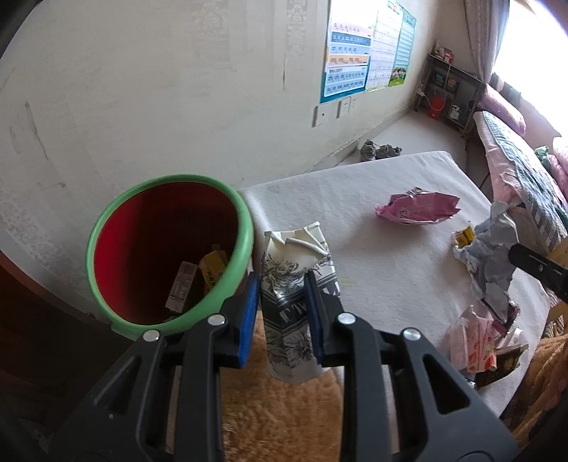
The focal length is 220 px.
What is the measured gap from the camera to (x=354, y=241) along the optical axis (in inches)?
11.02

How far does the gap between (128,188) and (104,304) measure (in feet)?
0.94

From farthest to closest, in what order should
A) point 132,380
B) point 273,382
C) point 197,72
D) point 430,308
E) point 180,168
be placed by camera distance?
point 180,168 → point 197,72 → point 430,308 → point 273,382 → point 132,380

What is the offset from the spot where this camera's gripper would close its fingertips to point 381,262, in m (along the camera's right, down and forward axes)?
(0.128, 0.015, 0.130)

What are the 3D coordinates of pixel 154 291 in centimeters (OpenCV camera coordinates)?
(-25.2, 13.2, 36.0)

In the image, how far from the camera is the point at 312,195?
32.7cm

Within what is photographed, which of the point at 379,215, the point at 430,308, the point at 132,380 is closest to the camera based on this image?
the point at 132,380

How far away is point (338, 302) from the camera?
0.09 metres

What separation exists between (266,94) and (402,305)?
565 millimetres

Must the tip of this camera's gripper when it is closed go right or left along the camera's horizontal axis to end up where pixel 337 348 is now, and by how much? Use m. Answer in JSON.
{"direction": "right", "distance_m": 0.019}

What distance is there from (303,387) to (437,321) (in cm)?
20.4

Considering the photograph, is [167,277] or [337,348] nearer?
[337,348]

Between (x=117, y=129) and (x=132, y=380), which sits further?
(x=117, y=129)

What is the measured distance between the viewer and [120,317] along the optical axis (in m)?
0.18

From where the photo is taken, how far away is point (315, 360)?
9.3 cm

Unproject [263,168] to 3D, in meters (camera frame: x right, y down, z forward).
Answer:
(-0.063, -0.182, 0.704)

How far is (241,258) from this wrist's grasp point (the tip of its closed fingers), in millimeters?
100

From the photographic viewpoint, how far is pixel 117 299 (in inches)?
9.34

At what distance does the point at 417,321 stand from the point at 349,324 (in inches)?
8.37

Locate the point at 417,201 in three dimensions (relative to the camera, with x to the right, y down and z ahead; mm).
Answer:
(193, -33, 268)

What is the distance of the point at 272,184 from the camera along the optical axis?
33.8 centimetres

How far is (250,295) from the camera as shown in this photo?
0.09 m

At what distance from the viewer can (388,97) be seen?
117.6 cm

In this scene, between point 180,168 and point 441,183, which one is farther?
point 180,168

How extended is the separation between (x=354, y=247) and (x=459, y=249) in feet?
0.61

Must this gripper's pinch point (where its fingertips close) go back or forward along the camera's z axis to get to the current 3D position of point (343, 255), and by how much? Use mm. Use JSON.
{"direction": "forward", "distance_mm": 135}

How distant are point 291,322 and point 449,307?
256mm
